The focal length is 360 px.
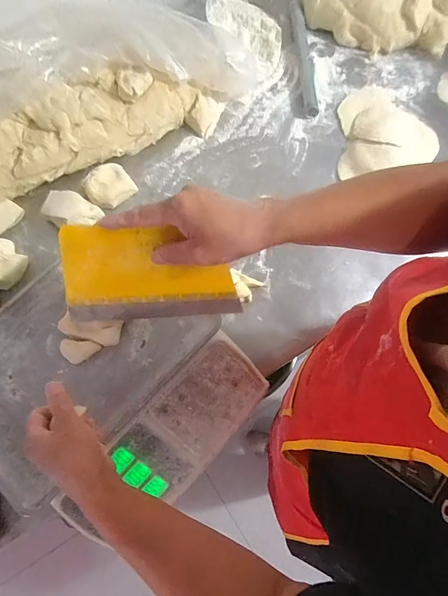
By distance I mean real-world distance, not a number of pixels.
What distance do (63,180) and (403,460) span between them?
0.716 metres

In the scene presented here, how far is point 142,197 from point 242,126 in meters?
0.242

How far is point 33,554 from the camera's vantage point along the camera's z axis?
111.6 cm

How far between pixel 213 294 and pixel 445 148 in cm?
57.8

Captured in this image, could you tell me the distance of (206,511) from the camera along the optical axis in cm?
110.5

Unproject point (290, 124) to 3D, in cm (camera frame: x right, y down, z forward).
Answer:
(12.9, -32.5, 73.8)

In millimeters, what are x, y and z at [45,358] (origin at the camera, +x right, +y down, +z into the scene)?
(-240, 86, 478)

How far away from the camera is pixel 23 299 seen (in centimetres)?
50.5

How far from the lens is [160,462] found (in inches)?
18.45

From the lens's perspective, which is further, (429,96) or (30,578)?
(30,578)

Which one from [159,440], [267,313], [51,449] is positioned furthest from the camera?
[267,313]

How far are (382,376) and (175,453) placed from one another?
321 millimetres

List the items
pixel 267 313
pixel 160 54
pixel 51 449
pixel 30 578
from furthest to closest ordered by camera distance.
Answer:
pixel 30 578, pixel 160 54, pixel 267 313, pixel 51 449

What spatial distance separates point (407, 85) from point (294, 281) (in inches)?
19.26

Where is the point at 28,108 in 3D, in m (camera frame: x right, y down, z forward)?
(-0.329, -0.309, 0.651)

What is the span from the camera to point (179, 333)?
48.3cm

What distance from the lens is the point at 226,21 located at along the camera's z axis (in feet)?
2.560

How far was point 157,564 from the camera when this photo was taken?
277mm

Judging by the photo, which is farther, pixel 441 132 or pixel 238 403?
pixel 441 132

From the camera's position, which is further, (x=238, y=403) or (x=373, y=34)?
(x=373, y=34)

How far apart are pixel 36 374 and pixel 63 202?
326 mm

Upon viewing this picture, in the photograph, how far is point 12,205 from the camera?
0.665 metres

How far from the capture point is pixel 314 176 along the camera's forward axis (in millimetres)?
704
